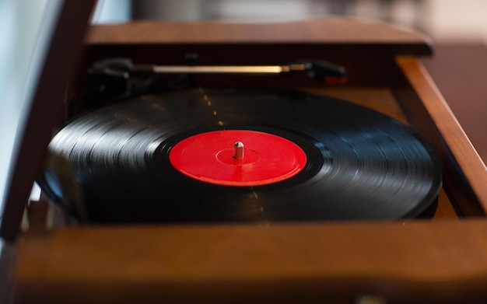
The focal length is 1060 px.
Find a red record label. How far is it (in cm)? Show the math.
Position in the image: (228, 162)
Edges: (169, 156), (306, 159)
Span in pixels = √((306 − 169)² + (159 − 156)²) = 137 px
True span ≈ 10.2 cm
Distance = focal length × true span / span in pixels = 1060 × 10.2 / 137 = 78.9 cm
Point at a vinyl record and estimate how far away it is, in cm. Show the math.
Position in the image: (267, 176)
Edges: (49, 157), (438, 163)
Span in pixels = √((438 − 49)² + (163 − 157)²) = 389 px
True span ≈ 28.6 cm
Distance = focal length × true span / span in pixels = 1060 × 28.6 / 389 = 77.9 cm
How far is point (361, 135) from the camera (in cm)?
82.9
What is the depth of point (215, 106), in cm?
89.0
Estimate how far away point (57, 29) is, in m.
0.62
